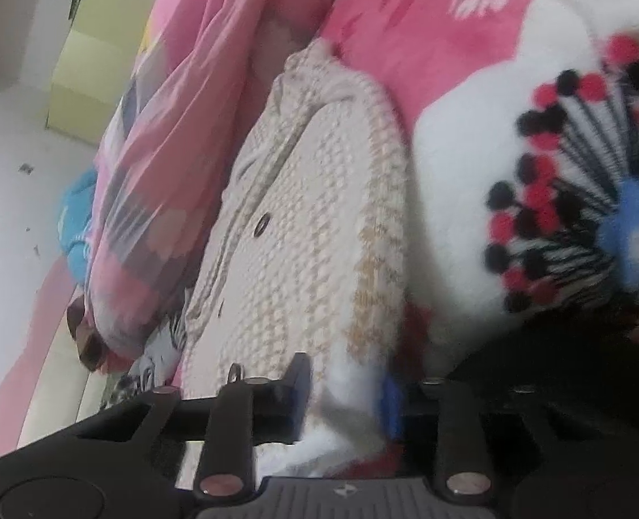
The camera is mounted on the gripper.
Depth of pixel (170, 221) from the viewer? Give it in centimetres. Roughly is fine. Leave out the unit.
73
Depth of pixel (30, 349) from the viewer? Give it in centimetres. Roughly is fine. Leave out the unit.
127
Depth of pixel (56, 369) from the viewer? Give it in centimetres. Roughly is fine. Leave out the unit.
125
